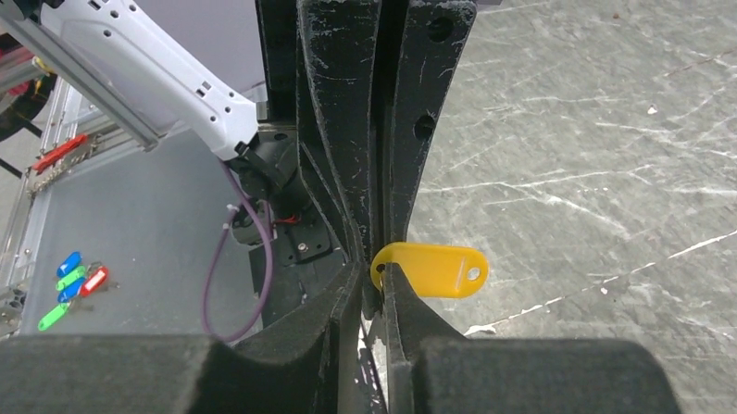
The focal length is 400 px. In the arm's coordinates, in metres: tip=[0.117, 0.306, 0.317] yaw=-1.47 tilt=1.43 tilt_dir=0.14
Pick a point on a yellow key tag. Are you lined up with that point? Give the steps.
Yellow key tag: pixel (437, 269)
Going straight down, the gripper lands at: (460, 396)
Offset right in the image ≈ 0.023 m, after correcting for the viewing angle (in raw pixels, the point is left of the landing spot)
Offset up in the image ≈ 0.003 m
Image right, in the arm's axes = (cos(yaw), sin(yaw)) = (cos(-1.47), sin(-1.47)) = (0.101, -0.995)
Image up, in the arm's axes = (-sin(yaw), cos(yaw)) = (0.995, 0.101)
Move = offset right × image right + offset up × image up = 0.023 × (0.101, -0.995) + 0.003 × (0.995, 0.101) = (0.005, -0.023) m
Target = tip + move = (0.117, 0.306) + (0.005, -0.023) = (0.122, 0.283) m
Distance to move = √(0.005² + (-0.023)²) = 0.024 m
Lined up (within 0.02 m)? 0.024 ≥ 0.02, so no
